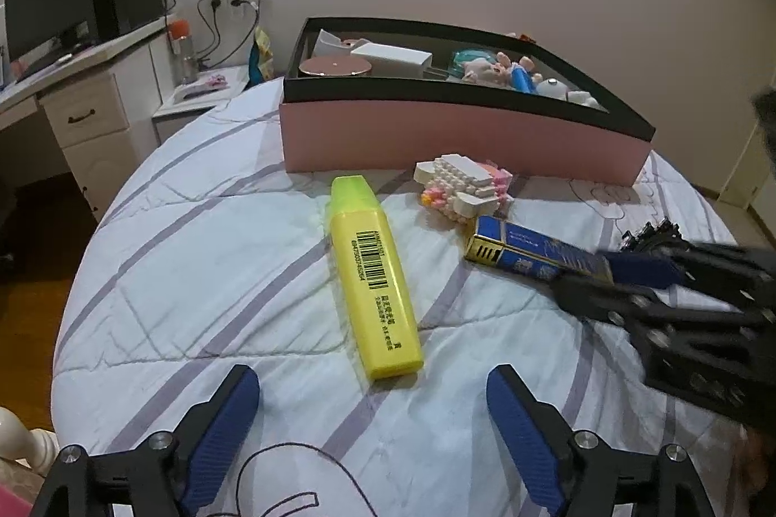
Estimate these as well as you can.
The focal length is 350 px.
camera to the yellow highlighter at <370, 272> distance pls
It's roughly 13.5 centimetres from the lens.
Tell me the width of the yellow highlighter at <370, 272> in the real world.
Around 2.4 centimetres across.
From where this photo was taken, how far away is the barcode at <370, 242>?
Depth: 14.3 centimetres.
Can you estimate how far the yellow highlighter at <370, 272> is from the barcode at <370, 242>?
Straight line: 1.5 centimetres.
